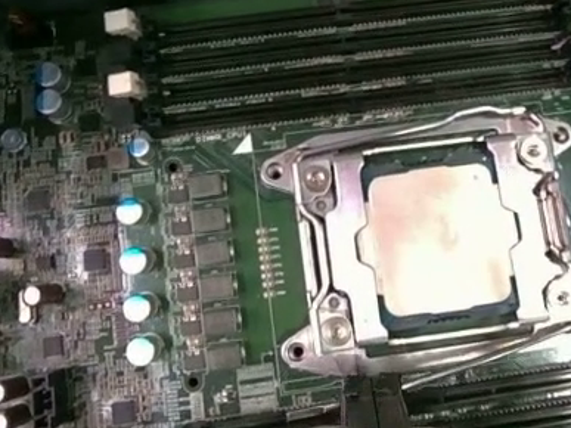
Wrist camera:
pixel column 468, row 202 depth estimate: 17.6 centimetres
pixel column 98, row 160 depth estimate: 19.0 centimetres
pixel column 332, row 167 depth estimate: 18.2 centimetres
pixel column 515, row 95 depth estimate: 18.6 centimetres
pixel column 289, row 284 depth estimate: 18.4 centimetres
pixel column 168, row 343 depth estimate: 18.4 centimetres
